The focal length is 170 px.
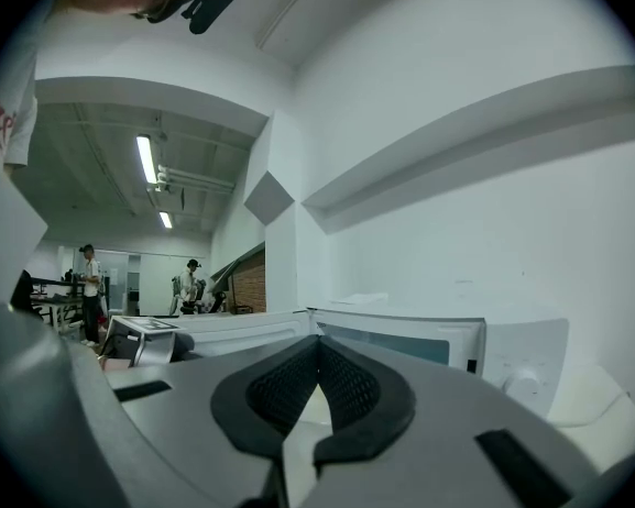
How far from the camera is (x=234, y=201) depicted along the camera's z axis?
8.176 ft

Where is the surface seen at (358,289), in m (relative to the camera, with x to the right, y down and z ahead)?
(0.180, 0.159, 0.712)

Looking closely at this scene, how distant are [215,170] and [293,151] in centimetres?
271.5

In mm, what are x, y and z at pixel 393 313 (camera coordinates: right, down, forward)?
(119, 95, 238)

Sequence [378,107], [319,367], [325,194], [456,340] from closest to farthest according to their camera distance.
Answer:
1. [319,367]
2. [456,340]
3. [378,107]
4. [325,194]

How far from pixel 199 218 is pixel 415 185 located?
4.887 meters

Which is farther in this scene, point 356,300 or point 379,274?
point 379,274

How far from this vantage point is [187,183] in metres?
2.404

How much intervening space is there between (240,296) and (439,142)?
2.723m

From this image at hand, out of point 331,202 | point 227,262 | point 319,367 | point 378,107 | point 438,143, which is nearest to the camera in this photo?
point 319,367

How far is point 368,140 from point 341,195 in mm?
295

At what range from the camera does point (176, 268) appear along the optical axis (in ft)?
12.911

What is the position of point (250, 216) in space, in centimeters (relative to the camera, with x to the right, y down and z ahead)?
(-72.4, -40.9, 170.7)

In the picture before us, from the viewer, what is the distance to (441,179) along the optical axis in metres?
0.455

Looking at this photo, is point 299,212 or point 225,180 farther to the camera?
point 225,180

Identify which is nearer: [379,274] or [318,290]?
[379,274]

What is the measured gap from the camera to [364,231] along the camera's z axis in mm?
707

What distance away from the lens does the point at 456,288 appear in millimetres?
412

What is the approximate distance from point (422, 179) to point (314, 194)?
459 mm

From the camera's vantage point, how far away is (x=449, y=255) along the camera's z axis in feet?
1.432

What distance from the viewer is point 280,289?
874mm

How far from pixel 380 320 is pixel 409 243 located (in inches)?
15.70

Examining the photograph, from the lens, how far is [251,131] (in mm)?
1012
